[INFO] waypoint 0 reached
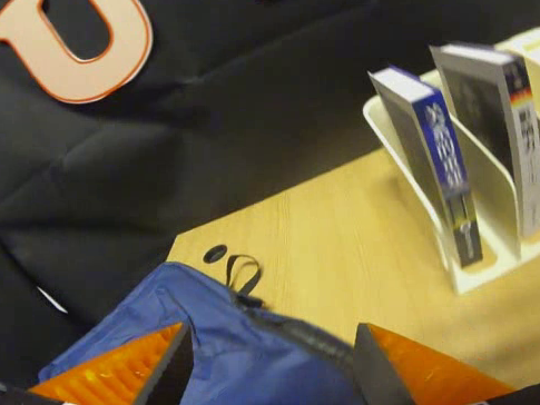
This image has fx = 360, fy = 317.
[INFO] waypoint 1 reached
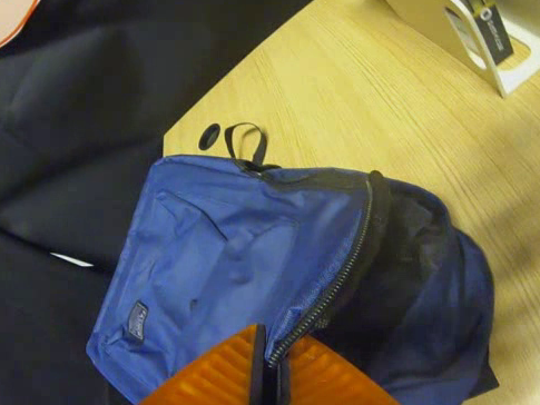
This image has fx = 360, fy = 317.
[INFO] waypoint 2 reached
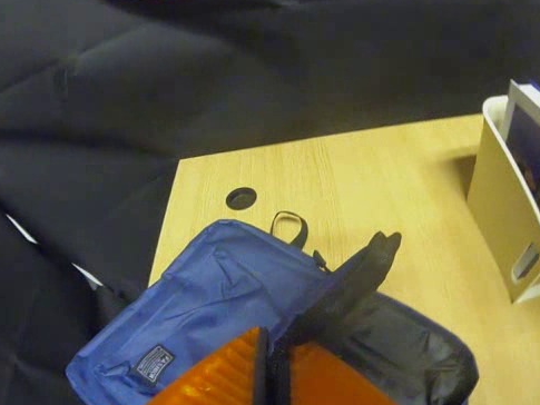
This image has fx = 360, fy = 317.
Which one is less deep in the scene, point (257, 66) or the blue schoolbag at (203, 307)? blue schoolbag at (203, 307)
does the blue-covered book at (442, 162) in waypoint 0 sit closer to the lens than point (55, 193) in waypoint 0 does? Yes.
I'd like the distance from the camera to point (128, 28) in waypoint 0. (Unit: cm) 49.9
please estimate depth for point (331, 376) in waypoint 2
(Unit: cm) 10.3
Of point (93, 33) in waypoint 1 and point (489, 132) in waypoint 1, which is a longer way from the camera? point (93, 33) in waypoint 1
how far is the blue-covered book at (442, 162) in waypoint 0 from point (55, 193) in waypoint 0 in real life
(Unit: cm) 76.2
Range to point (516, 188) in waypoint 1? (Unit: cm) 24.7
